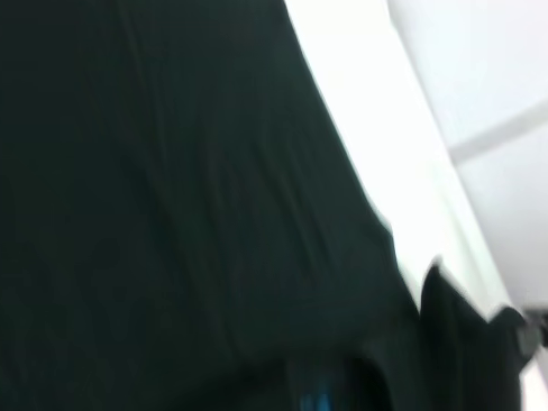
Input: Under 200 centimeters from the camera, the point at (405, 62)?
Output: yes
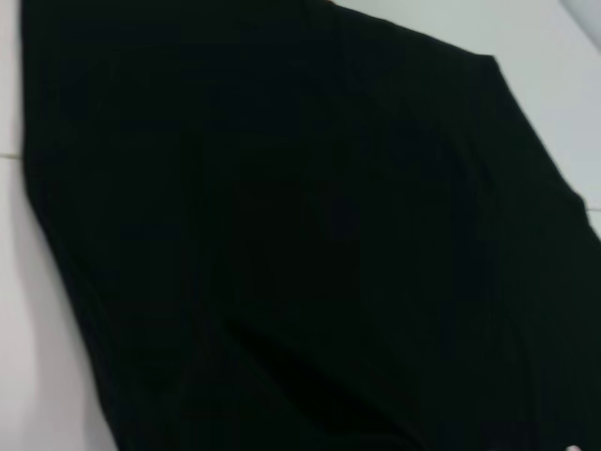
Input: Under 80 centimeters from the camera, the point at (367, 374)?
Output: yes
